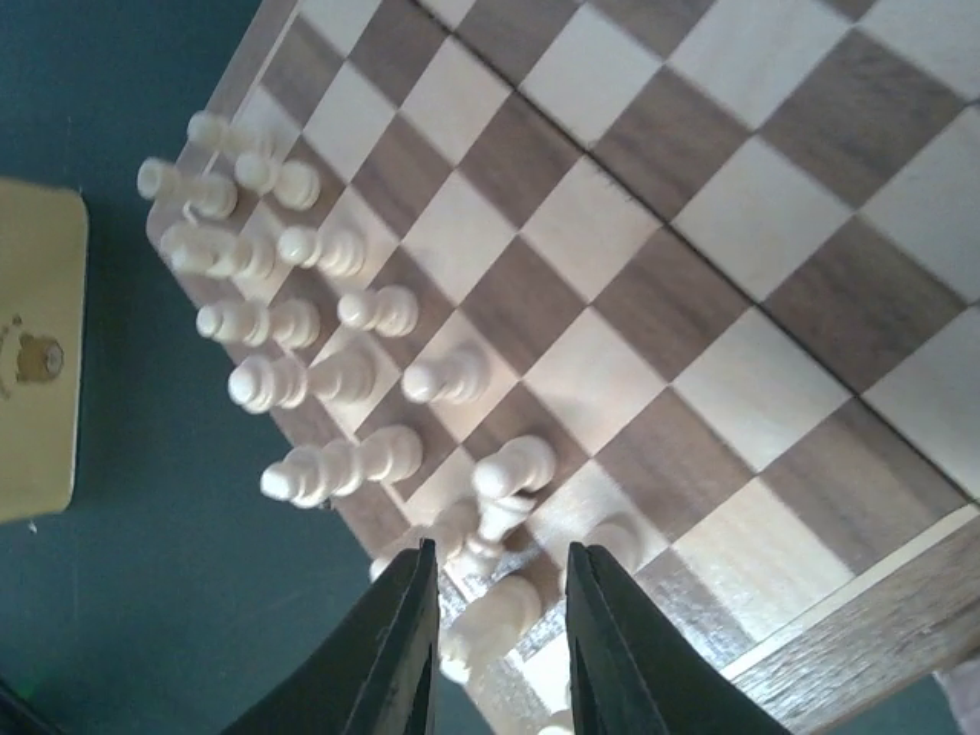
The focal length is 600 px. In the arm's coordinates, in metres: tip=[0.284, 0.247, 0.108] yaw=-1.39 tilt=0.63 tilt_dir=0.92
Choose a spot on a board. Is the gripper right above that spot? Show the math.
Board: pixel (665, 230)
Going straight down, the gripper lands at: (621, 491)
Error right in the picture ≈ 0.012 m
Error up in the picture ≈ 0.069 m
Picture right, in the arm's axes = (cos(yaw), sin(yaw)) = (cos(-1.39), sin(-1.39)) = (0.180, -0.984)
Picture up, in the arm's axes = (-sin(yaw), cos(yaw)) = (0.984, 0.180)
Move = error right * picture right + error up * picture up = 0.012 * (0.180, -0.984) + 0.069 * (0.984, 0.180) = (0.070, 0.001) m
New position = tip + move = (0.284, 0.247) + (0.070, 0.001) = (0.354, 0.248) m
Distance to move = sqrt(0.070^2 + 0.001^2) = 0.070 m
Lined up (within 0.02 m)? 0.070 >= 0.02, so no
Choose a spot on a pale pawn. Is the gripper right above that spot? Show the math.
Pale pawn: pixel (487, 628)
Going straight down, the gripper lands at: (621, 491)
Error right in the picture ≈ -0.028 m
Error up in the picture ≈ -0.033 m
Picture right, in the arm's axes = (cos(yaw), sin(yaw)) = (cos(-1.39), sin(-1.39)) = (0.180, -0.984)
Picture up, in the arm's axes = (-sin(yaw), cos(yaw)) = (0.984, 0.180)
Move = error right * picture right + error up * picture up = -0.028 * (0.180, -0.984) + (-0.033) * (0.984, 0.180) = (-0.038, 0.022) m
New position = tip + move = (0.284, 0.247) + (-0.038, 0.022) = (0.246, 0.269) m
Distance to move = sqrt((-0.038)^2 + 0.022^2) = 0.044 m
Lined up (within 0.02 m)? 0.044 >= 0.02, so no
